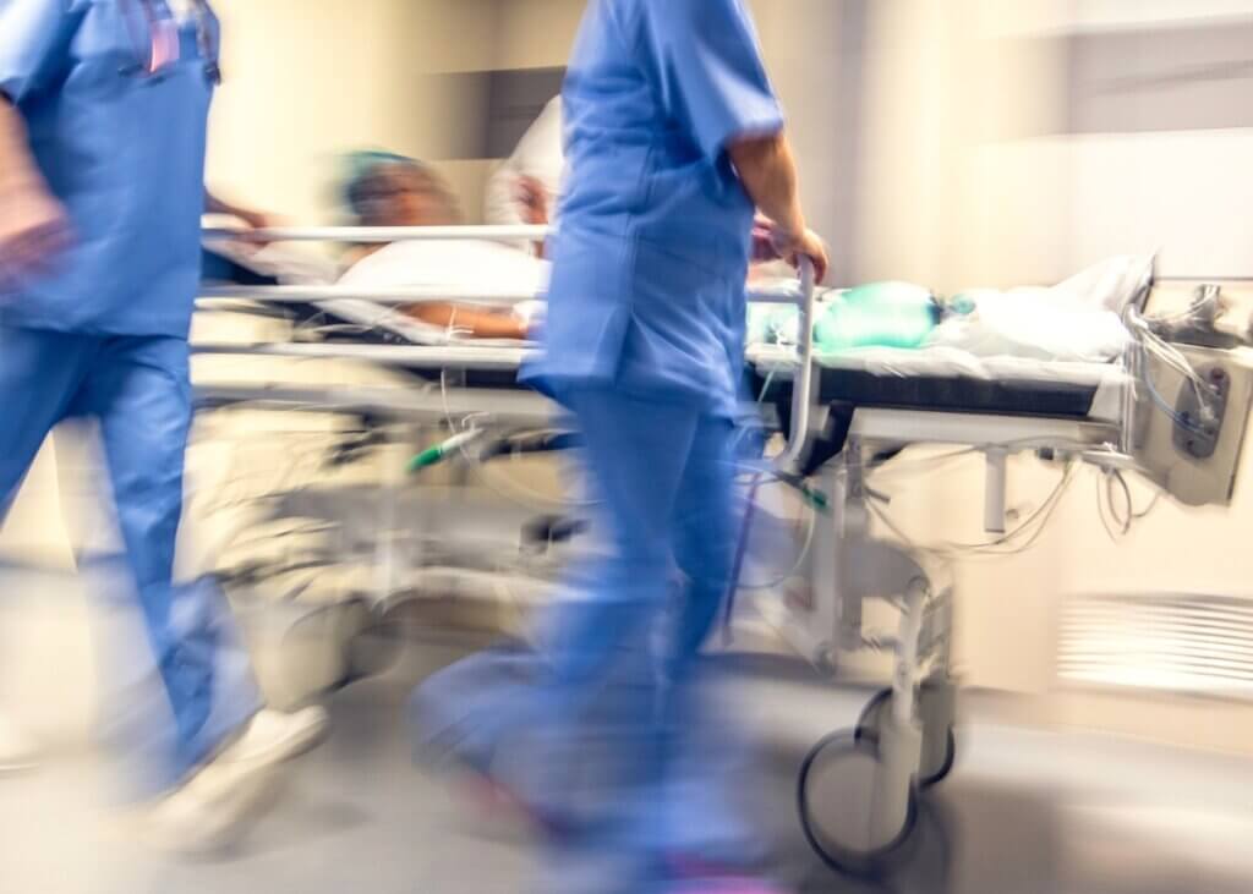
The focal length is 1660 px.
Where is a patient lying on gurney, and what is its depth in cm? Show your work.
Pixel: (974, 318)
Edges: (748, 325), (1136, 296)
Apparent size = √((1136 - 748)² + (325 - 296)²) = 389 px
Actual size ≈ 57.8 cm
Distance = focal length · actual size / apparent size = 1660 · 57.8 / 389 = 246.7 cm
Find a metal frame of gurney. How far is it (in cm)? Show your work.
Pixel: (423, 367)
Edges: (203, 307), (794, 297)
Apparent size = √((794 - 203)² + (307 - 297)²) = 591 px
Actual size ≈ 96.6 cm
Distance = focal length · actual size / apparent size = 1660 · 96.6 / 591 = 271.3 cm
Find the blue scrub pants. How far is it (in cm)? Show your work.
Pixel: (620, 664)
Edges: (586, 889), (662, 405)
Apparent size = √((662 - 586)² + (889 - 405)²) = 490 px
Actual size ≈ 61.0 cm
Distance = focal length · actual size / apparent size = 1660 · 61.0 / 490 = 206.7 cm
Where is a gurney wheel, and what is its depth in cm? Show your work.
Pixel: (847, 805)
Edges: (831, 734), (866, 877)
Apparent size = √((866 - 831)² + (877 - 734)²) = 147 px
Actual size ≈ 21.7 cm
Distance = focal length · actual size / apparent size = 1660 · 21.7 / 147 = 245.0 cm
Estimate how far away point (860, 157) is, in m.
3.54
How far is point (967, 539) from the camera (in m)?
3.36
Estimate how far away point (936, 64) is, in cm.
344.4
